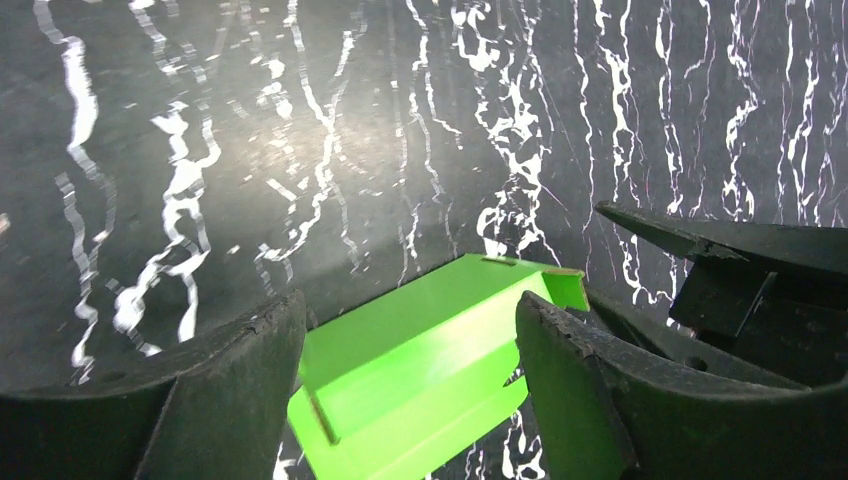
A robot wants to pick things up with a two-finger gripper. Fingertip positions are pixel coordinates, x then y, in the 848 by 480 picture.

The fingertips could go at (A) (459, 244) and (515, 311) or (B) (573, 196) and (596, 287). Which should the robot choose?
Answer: A

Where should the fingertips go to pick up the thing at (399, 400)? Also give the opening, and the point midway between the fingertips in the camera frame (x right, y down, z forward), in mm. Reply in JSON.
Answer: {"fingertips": [[429, 262], [450, 381]], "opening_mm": 66, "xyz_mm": [12, 41, 226]}

